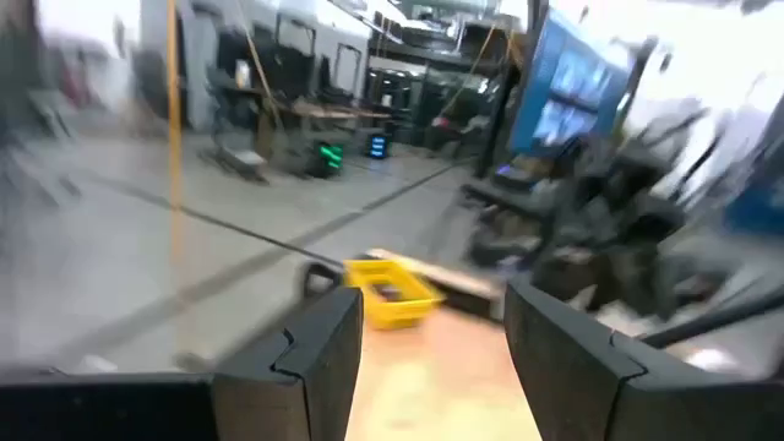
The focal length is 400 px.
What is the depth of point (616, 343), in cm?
6.9
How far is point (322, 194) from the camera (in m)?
4.435
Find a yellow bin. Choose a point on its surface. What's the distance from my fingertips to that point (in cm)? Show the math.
Where the fingertips would meet: at (432, 293), depth ≈ 11.0 cm
Yellow bin: at (396, 314), depth ≈ 62.7 cm
Forward = object depth - fingertip depth = 62.7 - 11.0 = 51.7 cm
Right of the fingertips ≈ -0.8 cm
Down from the fingertips ≈ 12.3 cm
Total distance = sqrt(forward^2 + right^2 + down^2) = sqrt(51.7^2 + (-0.8)^2 + 12.3^2) = 53.1 cm
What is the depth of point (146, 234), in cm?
266.8
